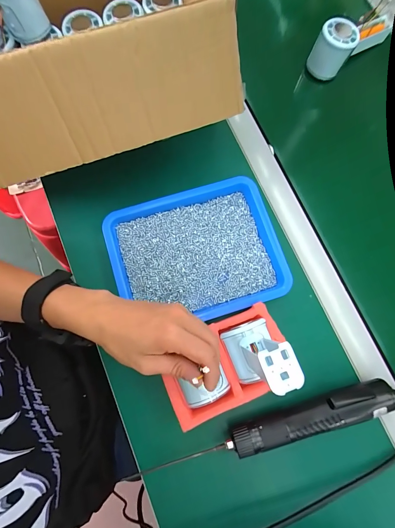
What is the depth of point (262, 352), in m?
0.24
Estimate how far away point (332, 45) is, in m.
0.41
